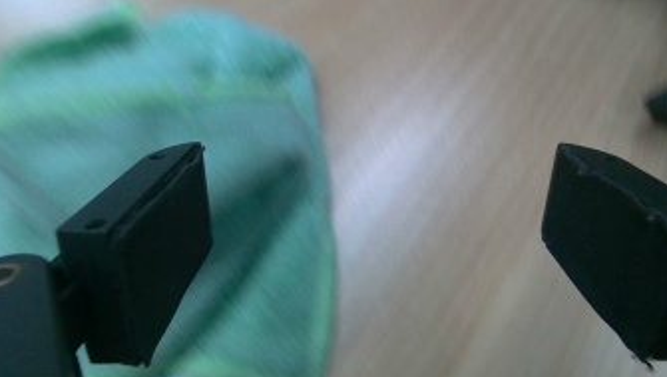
Estimate how far from the lens the point at (365, 170) is.
A: 17 cm
B: 11 cm
Answer: A
Estimate how far from the lens the point at (327, 170) is.
A: 9 cm
B: 17 cm
Answer: B
Estimate how far from the lens the point at (536, 372) is.
A: 7 cm
B: 56 cm
C: 27 cm
D: 13 cm
Answer: D
Estimate how far from the lens the point at (524, 174) is.
A: 9 cm
B: 16 cm
C: 29 cm
Answer: B
